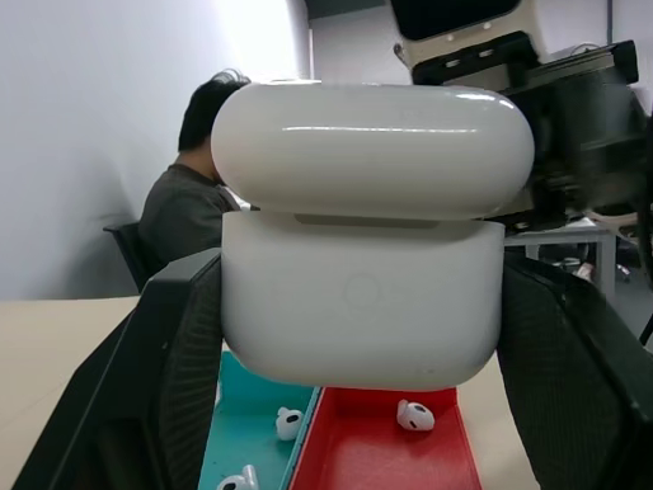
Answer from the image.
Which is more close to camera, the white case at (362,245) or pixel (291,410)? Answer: That's the white case at (362,245).
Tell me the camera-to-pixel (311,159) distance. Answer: Its depth is about 77 millimeters.
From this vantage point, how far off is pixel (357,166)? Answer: Looks like 76 millimeters.
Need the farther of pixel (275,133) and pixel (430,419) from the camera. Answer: Pixel (430,419) is the more distant one.
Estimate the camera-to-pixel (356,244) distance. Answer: It's roughly 86 millimeters from the lens.
